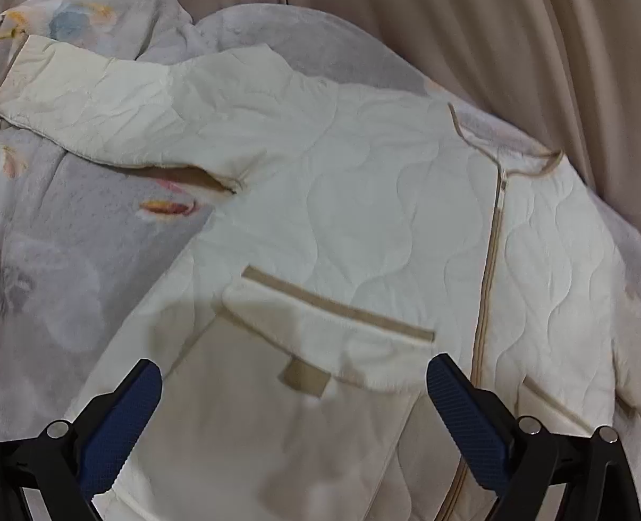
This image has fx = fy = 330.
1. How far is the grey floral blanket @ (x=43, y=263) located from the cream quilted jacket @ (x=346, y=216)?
Approx. 27.1cm.
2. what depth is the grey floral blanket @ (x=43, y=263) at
Approx. 20.6cm.
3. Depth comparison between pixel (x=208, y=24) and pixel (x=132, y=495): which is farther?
Pixel (x=208, y=24).
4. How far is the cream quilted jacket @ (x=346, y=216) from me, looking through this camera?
Approx. 27.8cm.
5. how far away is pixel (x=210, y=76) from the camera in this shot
Approx. 30.8cm.
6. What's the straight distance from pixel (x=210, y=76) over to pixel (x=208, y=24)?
Approx. 19.2cm.
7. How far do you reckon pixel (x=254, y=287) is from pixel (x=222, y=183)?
Approx. 11.0cm.
